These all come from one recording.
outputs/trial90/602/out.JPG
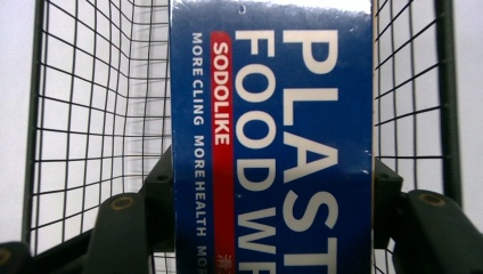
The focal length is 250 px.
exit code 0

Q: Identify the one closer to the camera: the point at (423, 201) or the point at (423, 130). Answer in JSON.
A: {"estimate": "point at (423, 201)"}
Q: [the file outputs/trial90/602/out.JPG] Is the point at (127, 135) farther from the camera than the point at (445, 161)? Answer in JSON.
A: {"estimate": true}
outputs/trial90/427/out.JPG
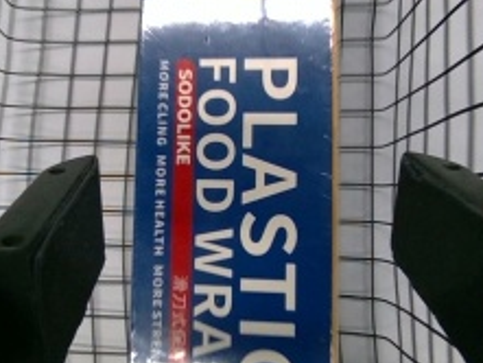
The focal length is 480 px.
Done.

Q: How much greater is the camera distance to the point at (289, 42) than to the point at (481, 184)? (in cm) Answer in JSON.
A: {"estimate_cm": 3.5}
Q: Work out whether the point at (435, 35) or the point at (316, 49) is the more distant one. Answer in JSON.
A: {"estimate": "point at (435, 35)"}
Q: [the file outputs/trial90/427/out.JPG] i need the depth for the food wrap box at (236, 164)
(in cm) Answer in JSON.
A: {"estimate_cm": 12.0}
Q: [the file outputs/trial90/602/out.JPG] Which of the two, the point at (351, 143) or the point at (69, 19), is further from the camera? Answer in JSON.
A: {"estimate": "point at (69, 19)"}
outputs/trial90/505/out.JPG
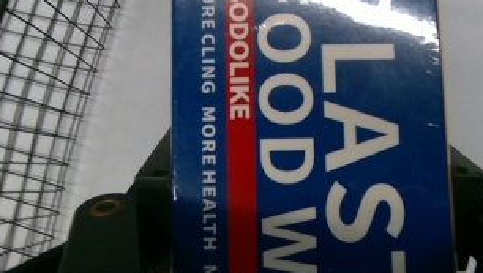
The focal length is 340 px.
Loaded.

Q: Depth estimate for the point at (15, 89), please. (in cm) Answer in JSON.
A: {"estimate_cm": 20.9}
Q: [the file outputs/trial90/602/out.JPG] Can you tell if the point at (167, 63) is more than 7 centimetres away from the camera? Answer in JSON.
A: {"estimate": true}
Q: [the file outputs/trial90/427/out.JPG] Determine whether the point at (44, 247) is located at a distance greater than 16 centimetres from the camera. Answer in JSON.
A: {"estimate": false}
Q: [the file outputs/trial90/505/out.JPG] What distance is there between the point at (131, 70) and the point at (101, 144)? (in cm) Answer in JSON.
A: {"estimate_cm": 4.6}
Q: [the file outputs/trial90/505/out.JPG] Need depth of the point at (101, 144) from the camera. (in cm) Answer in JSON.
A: {"estimate_cm": 20.0}
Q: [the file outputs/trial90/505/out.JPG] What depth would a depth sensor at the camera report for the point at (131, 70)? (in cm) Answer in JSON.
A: {"estimate_cm": 20.3}
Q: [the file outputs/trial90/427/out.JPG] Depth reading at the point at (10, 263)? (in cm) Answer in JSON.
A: {"estimate_cm": 6.3}
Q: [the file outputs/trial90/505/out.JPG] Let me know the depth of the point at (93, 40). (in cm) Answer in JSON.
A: {"estimate_cm": 20.7}
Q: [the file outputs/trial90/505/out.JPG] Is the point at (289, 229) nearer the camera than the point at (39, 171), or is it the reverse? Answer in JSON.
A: {"estimate": "point at (289, 229)"}
